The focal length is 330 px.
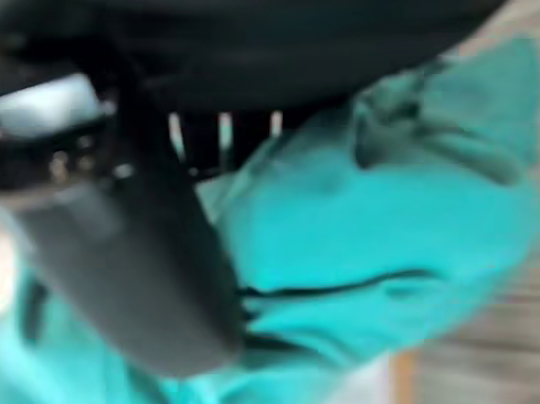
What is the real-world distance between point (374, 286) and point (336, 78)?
6.5cm

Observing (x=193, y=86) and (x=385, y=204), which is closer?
(x=193, y=86)

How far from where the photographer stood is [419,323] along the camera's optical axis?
0.114m

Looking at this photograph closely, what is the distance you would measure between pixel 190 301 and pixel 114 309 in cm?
1.5

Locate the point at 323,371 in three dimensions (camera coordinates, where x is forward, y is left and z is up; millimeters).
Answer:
(120, -18, -59)

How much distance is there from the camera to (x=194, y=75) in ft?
0.204

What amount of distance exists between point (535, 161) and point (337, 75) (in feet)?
0.320

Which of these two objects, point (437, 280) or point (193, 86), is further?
point (437, 280)

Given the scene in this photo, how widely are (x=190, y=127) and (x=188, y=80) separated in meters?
0.051

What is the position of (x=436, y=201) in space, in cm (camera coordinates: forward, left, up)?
(10.6, -5.1, 0.0)

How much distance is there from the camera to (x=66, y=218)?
0.049 meters

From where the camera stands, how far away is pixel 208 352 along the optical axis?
0.275 ft

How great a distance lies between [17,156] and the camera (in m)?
0.049

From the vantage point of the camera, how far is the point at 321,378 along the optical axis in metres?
0.122

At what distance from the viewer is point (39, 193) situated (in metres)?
0.046

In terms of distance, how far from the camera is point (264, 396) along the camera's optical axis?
0.395 feet

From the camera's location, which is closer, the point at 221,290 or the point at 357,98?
the point at 221,290

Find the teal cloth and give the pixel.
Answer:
[380, 247]
